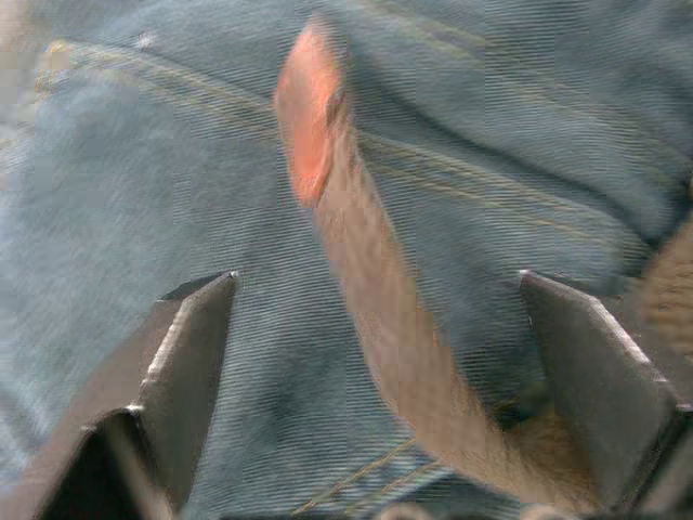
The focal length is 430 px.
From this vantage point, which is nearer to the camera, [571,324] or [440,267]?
[571,324]

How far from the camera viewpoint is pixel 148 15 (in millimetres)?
137

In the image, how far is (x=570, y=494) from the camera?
0.074 metres

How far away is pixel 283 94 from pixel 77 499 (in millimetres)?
113

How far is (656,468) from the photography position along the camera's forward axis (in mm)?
59

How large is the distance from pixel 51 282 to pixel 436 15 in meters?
0.143

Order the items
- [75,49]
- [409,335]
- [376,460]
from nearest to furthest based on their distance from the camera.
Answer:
[409,335] → [376,460] → [75,49]

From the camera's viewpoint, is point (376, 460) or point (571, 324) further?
point (376, 460)

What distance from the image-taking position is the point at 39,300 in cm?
13.1

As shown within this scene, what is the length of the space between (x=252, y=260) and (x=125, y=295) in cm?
4.1

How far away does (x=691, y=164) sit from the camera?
0.367 feet

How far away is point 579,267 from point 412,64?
74 mm

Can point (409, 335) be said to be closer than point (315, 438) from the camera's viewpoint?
Yes

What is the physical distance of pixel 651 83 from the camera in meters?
0.116

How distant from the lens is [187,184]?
0.432 feet

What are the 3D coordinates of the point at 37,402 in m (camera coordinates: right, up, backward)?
(-0.093, -0.043, -0.127)

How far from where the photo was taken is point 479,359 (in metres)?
0.112

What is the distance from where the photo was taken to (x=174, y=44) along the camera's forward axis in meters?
0.135

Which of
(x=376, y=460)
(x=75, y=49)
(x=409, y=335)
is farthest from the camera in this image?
(x=75, y=49)

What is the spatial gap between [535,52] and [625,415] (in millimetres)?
104

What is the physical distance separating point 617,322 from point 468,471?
3.8 cm

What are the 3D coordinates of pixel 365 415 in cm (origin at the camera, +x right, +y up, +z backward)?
(0.5, -4.3, -11.8)

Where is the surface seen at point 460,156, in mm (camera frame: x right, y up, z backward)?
(34, 30, -125)
